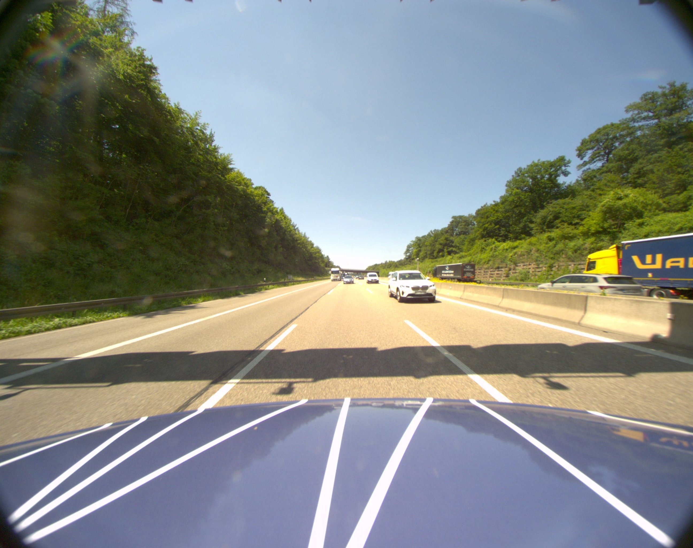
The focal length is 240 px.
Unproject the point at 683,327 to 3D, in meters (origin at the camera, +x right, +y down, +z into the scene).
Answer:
(6.27, 0.94, 4.55)

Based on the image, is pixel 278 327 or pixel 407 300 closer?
pixel 278 327

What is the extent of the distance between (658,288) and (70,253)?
86.4ft

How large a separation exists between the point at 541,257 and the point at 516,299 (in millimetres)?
37541

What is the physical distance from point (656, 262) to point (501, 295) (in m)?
14.2

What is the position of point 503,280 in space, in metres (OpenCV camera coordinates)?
(26.17, 0.67, 40.88)

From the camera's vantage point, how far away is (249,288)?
25307 millimetres

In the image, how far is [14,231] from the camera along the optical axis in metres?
12.8

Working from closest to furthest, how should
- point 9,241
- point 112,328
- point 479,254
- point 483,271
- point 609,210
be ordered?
point 112,328, point 9,241, point 609,210, point 483,271, point 479,254

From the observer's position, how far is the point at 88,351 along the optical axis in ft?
19.0

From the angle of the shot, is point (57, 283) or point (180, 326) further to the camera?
point (57, 283)

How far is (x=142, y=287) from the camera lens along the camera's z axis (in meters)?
15.5

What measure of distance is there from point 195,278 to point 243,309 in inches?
469

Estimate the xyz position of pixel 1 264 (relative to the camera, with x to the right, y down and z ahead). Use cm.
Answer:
(-1479, -53, 1039)

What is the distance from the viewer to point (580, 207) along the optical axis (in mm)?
52848

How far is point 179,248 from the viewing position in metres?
25.0

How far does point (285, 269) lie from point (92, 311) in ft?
169

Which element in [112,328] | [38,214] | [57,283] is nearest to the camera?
[112,328]

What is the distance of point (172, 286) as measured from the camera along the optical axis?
58.1ft

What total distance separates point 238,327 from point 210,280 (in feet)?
56.7

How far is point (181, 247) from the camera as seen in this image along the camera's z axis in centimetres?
2483

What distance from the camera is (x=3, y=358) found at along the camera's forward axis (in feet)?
17.8

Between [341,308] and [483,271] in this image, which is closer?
[341,308]
